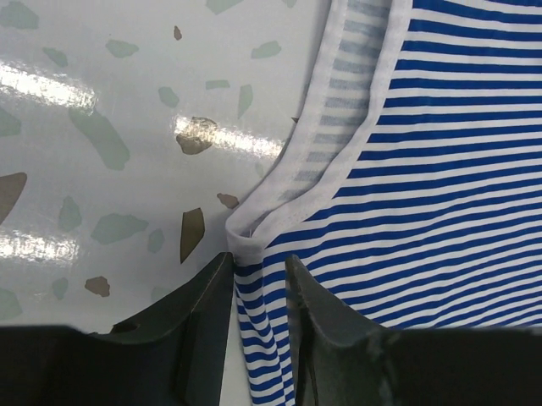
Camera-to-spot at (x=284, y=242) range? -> 170 mm
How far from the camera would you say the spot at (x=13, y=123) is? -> 121 mm
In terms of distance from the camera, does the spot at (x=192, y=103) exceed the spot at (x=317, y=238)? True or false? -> false
